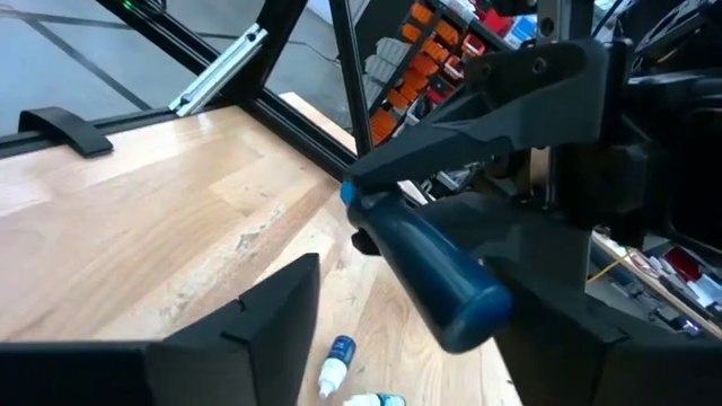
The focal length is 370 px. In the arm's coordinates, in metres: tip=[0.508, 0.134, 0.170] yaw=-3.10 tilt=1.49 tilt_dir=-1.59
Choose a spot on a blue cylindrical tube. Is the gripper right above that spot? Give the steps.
Blue cylindrical tube: pixel (434, 266)
Going straight down, the gripper lands at: (398, 266)
Error right in the image ≈ -0.002 m
Error up in the image ≈ -0.020 m
Image right, in the arm's axes = (cos(yaw), sin(yaw)) = (cos(-3.10), sin(-3.10)) = (-0.999, -0.042)
Image up, in the arm's axes = (-sin(yaw), cos(yaw)) = (0.042, -0.999)
Move = error right * image right + error up * image up = -0.002 * (-0.999, -0.042) + (-0.020) * (0.042, -0.999) = (0.001, 0.020) m
Target = tip + move = (0.508, 0.134) + (0.001, 0.020) = (0.509, 0.154) m
Length of the move = sqrt(0.001^2 + 0.020^2) = 0.02002 m
Lined up (within 0.02 m)? 0.02002 >= 0.02, so no
